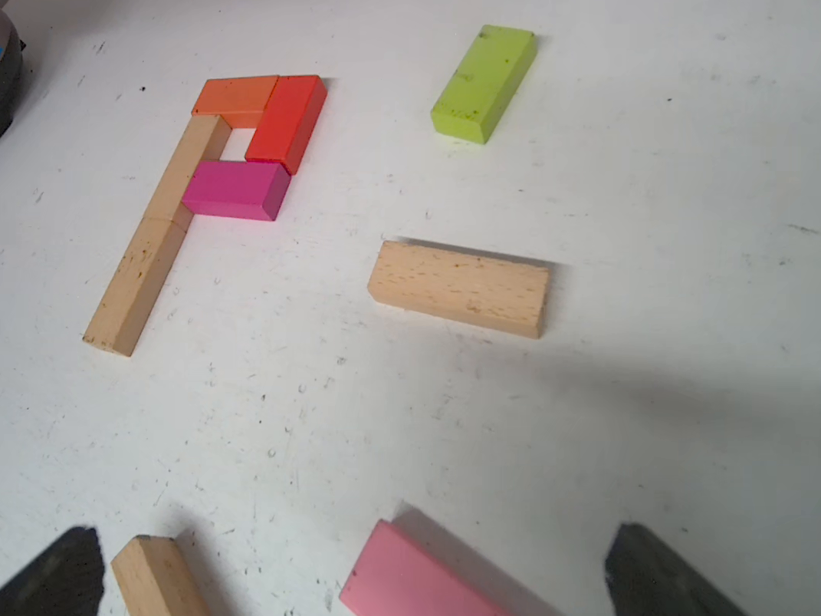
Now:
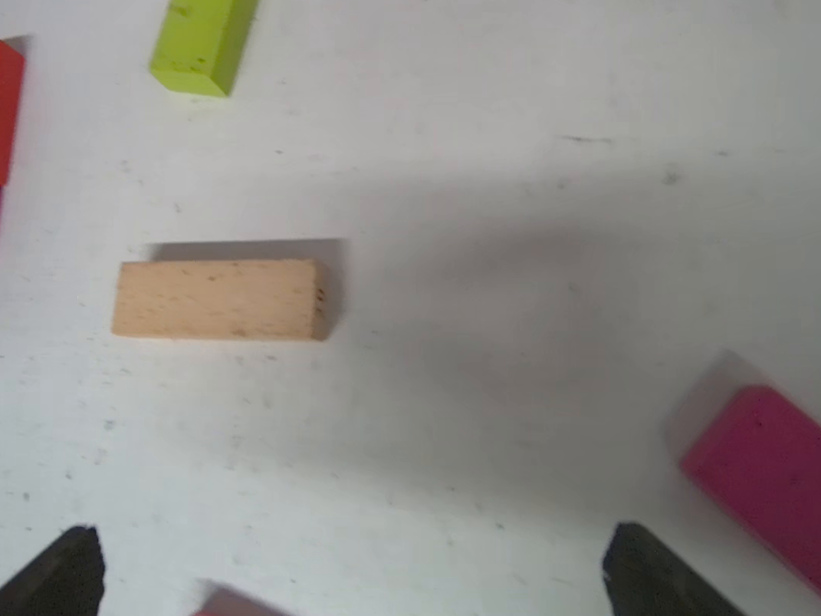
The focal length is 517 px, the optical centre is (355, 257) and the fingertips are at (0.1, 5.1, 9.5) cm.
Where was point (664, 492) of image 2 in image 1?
out of view
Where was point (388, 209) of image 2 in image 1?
[612, 250]
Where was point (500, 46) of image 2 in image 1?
[735, 145]
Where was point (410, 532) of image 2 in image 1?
[595, 511]
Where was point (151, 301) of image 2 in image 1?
[403, 272]
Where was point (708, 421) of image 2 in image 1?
out of view
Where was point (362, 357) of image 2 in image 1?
[570, 358]
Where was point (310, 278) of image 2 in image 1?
[542, 282]
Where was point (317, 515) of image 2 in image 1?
[509, 475]
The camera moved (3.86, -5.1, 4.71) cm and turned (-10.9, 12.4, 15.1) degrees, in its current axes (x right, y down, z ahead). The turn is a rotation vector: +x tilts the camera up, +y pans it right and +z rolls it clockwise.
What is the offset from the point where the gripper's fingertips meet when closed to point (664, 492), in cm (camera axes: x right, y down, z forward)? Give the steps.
In image 1: out of view, so can't triangulate
Depth ≈ 14.3 cm
Right of the camera ≈ 8.6 cm
Down from the camera ≈ 6.1 cm
Offset = (right, down, depth) − fingertips = (8.6, 6.1, 14.3) − (0.1, 5.1, 9.5) = (8.5, 1.0, 4.8) cm
Between the fingers? no
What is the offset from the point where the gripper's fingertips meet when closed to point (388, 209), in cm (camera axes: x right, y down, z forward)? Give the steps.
In image 1: (612, 250)
Lens distortion: small
Without the rotation = (612, 250) rotated by (10.9, -12.4, -15.1) degrees = (468, 105)
Disparity in y = 105 − 209 = -104 px
Pixels from centre = 105 − 257 = -152 px
Depth = (focal length × move down − pixels from centre × move ahead) / disparity = (517 × (-5.1) − (-152) × 4.71) / (-104) = (-2636.7 − (-715.92)) / (-104) = -1920.78 / (-104) = 18.5 cm
Right of the camera = (x − centre x) × depth / focal length = (388 − 355) × 18.5 / 517 = 1.2 cm
Down from the camera = (y − centre y) × depth / focal length = (209 − 257) × 18.5 / 517 = -1.7 cm
Offset = (right, down, depth) − fingertips = (1.2, -1.7, 18.5) − (0.1, 5.1, 9.5) = (1.1, -6.8, 9.0) cm
Between the fingers? no
